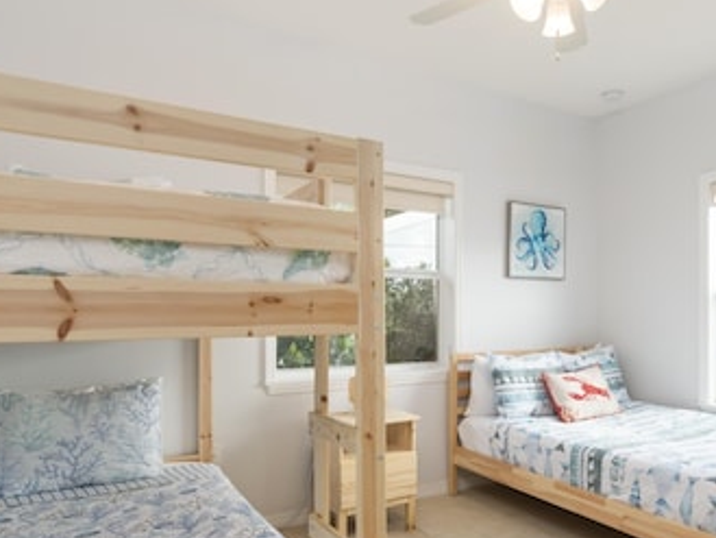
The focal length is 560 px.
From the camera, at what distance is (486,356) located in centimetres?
345

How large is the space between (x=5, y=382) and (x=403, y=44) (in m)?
2.53

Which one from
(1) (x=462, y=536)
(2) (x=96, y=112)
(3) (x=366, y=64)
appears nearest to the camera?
(2) (x=96, y=112)

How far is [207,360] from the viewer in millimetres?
2855

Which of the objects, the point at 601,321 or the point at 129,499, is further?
the point at 601,321

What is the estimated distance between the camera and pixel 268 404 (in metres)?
3.06

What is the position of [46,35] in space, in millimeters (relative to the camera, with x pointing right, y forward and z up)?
(-1306, 2884, 983)

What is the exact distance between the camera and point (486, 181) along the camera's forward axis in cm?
372

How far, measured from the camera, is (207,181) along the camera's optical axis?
3043mm

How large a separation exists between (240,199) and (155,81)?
2.02 meters

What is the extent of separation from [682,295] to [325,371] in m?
2.51

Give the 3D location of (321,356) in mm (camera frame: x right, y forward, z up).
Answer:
(-134, 2358, -370)

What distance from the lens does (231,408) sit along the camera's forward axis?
2.99 meters

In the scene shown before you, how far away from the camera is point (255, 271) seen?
4.10 ft

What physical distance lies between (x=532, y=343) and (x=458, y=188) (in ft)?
3.91

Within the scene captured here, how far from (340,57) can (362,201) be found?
7.59ft

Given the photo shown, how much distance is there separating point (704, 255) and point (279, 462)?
284 centimetres

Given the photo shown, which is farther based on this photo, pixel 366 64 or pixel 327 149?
pixel 366 64

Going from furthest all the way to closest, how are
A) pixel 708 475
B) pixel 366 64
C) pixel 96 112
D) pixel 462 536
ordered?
1. pixel 366 64
2. pixel 462 536
3. pixel 708 475
4. pixel 96 112

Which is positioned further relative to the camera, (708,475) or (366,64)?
(366,64)

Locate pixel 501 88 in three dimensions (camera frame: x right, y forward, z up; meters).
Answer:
(0.97, 3.74, 1.17)

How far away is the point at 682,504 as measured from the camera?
1953 mm

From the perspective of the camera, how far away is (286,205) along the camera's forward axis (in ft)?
4.14
